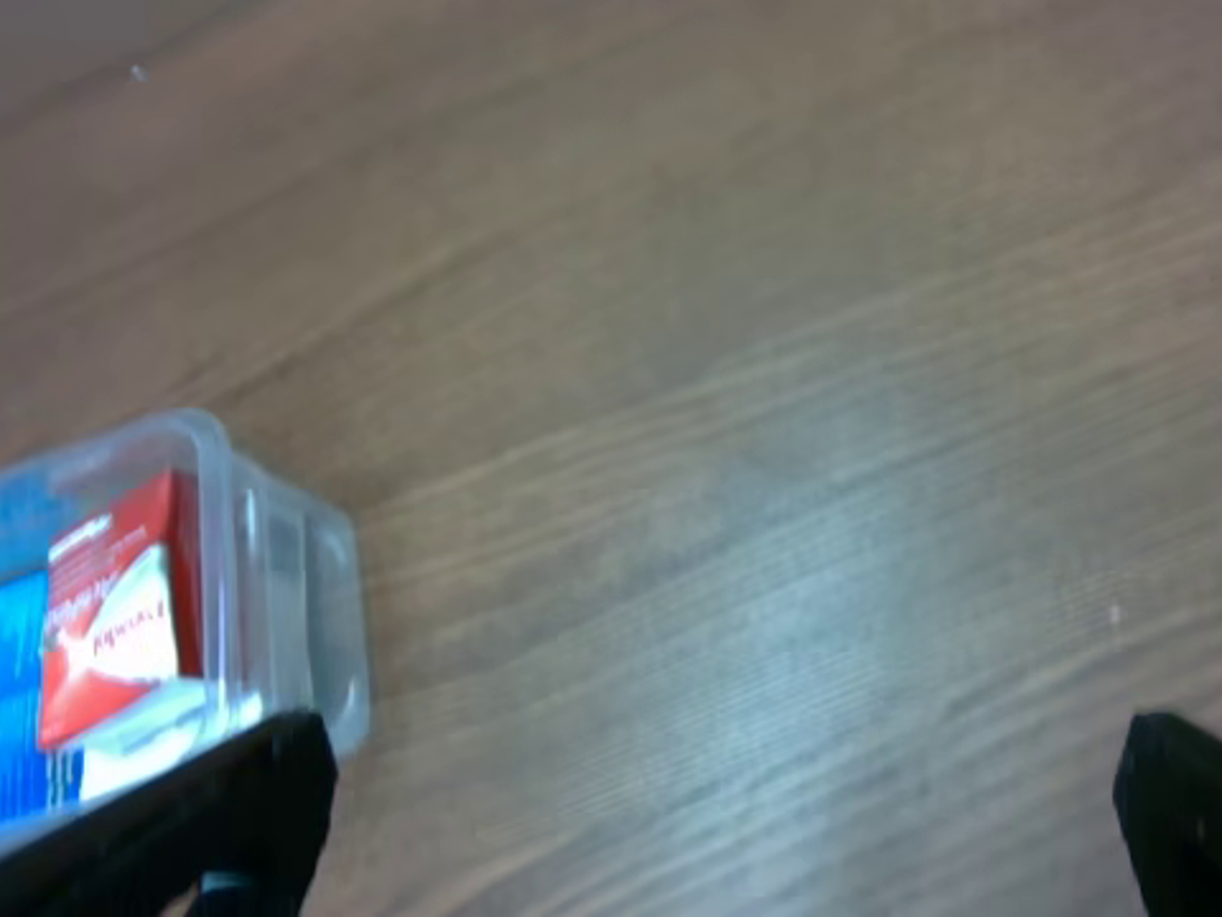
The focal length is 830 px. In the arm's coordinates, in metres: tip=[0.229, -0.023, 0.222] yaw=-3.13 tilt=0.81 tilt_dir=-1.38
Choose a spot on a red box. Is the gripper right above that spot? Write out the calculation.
Red box: pixel (123, 686)
Where the gripper would land: (834, 769)
Error right in the picture ≈ -0.248 m
Error up in the picture ≈ 0.026 m
Picture right, in the arm's axes = (cos(yaw), sin(yaw)) = (cos(-3.13), sin(-3.13)) = (-1.000, -0.012)
Picture up, in the arm's axes = (-sin(yaw), cos(yaw)) = (0.012, -1.000)
Move = error right × picture right + error up × picture up = -0.248 × (-1.000, -0.012) + 0.026 × (0.012, -1.000) = (0.248, -0.023) m
Goal = tip + move = (0.229, -0.023) + (0.248, -0.023) = (0.477, -0.046) m
Length of the move = √(0.248² + (-0.023)²) = 0.249 m
Lined up (within 0.02 m)? 0.249 ≥ 0.02, so no
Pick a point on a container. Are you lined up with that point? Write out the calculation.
Container: pixel (281, 597)
Where the gripper would land: (834, 769)
Error right in the picture ≈ -0.197 m
Error up in the picture ≈ 0.058 m
Picture right, in the arm's axes = (cos(yaw), sin(yaw)) = (cos(-3.13), sin(-3.13)) = (-1.000, -0.012)
Picture up, in the arm's axes = (-sin(yaw), cos(yaw)) = (0.012, -1.000)
Move = error right × picture right + error up × picture up = -0.197 × (-1.000, -0.012) + 0.058 × (0.012, -1.000) = (0.198, -0.056) m
Goal = tip + move = (0.229, -0.023) + (0.198, -0.056) = (0.427, -0.079) m
Length of the move = √(0.198² + (-0.056)²) = 0.206 m
Lined up (within 0.02 m)? 0.206 ≥ 0.02, so no
